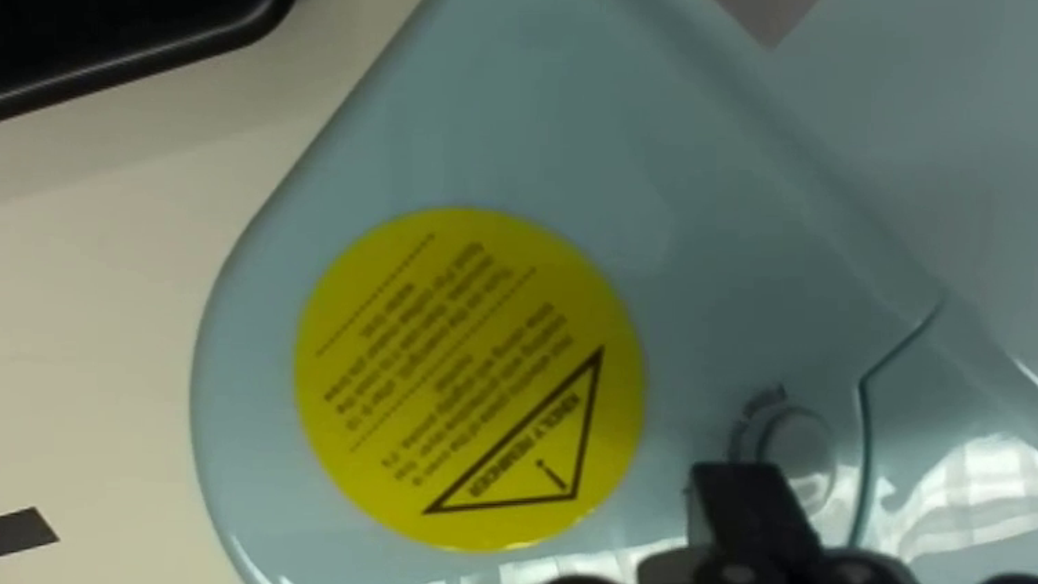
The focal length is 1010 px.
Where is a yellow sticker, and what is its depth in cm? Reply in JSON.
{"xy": [468, 359], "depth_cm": 18.1}
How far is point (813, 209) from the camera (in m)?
0.17
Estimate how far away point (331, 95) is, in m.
0.38
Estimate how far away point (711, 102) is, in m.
0.17
